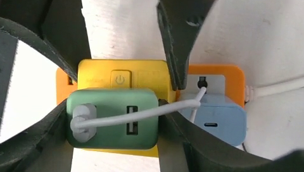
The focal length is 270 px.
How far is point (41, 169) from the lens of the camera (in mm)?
79

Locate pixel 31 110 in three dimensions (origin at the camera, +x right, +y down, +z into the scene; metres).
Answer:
(-0.129, 0.026, 0.280)

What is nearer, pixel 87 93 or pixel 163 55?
pixel 87 93

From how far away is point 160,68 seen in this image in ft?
0.54

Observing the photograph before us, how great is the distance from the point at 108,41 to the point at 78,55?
0.08m

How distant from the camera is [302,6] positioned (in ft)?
0.75

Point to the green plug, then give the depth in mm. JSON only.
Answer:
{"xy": [112, 118], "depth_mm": 118}

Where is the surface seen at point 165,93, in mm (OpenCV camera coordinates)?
(7, 4, 164)

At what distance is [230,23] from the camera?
9.39 inches

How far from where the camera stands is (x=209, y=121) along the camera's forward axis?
0.581ft

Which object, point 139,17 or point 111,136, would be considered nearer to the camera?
point 111,136

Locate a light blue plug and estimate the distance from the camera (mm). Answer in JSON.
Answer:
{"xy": [220, 118], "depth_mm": 177}

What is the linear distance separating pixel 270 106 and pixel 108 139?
0.555ft

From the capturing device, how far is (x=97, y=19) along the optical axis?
0.26 metres

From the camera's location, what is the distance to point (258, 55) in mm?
238

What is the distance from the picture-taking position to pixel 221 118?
0.18m

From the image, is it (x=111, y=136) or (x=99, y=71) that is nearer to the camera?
(x=111, y=136)

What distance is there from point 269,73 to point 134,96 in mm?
157

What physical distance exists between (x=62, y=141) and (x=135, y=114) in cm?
3.2
